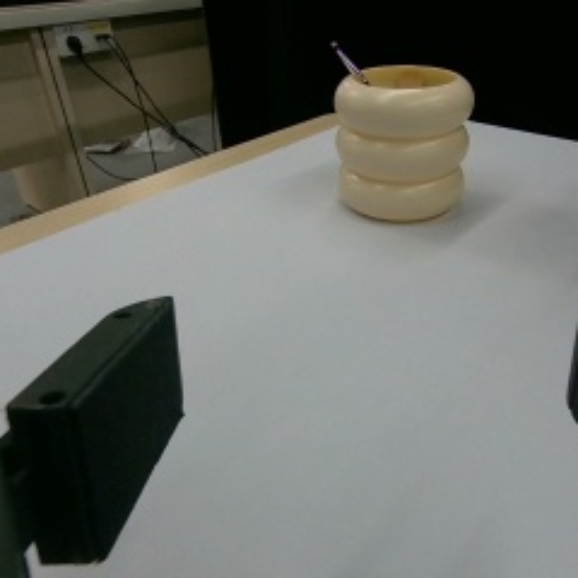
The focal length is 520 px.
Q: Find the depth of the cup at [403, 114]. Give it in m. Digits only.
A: 0.356
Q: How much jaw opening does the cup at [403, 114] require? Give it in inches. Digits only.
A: 3.8
